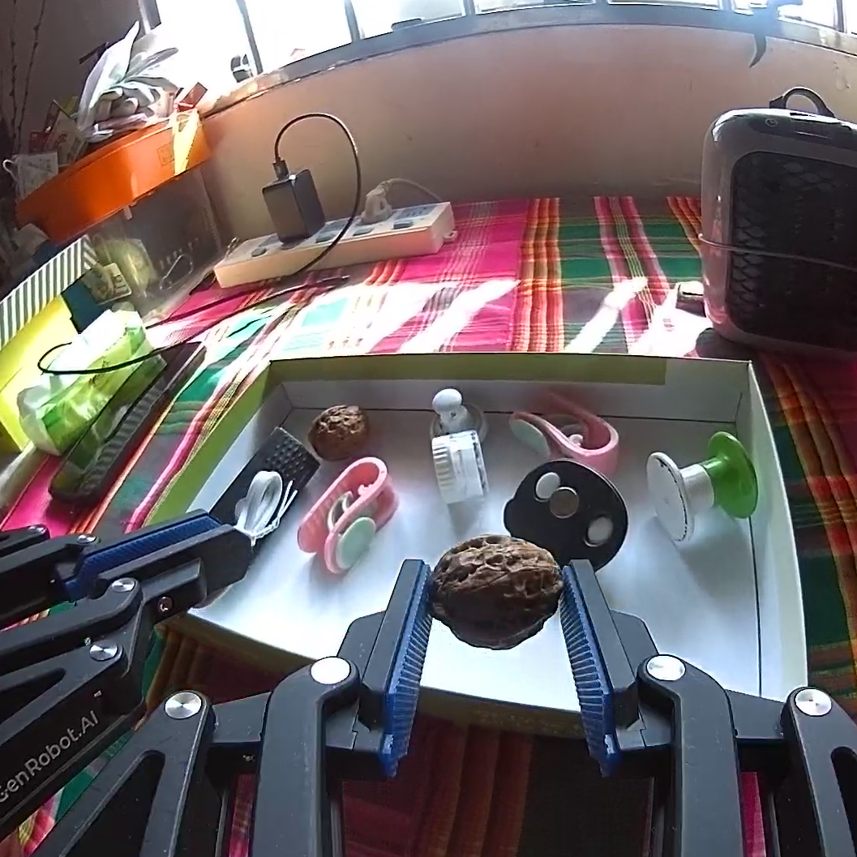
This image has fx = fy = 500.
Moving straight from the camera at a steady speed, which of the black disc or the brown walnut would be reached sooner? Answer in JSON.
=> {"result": "the brown walnut"}
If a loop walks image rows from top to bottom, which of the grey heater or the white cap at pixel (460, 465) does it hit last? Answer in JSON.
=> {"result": "the white cap"}
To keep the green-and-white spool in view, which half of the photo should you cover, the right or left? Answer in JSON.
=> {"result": "left"}
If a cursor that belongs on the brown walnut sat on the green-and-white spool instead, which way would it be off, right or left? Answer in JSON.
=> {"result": "right"}
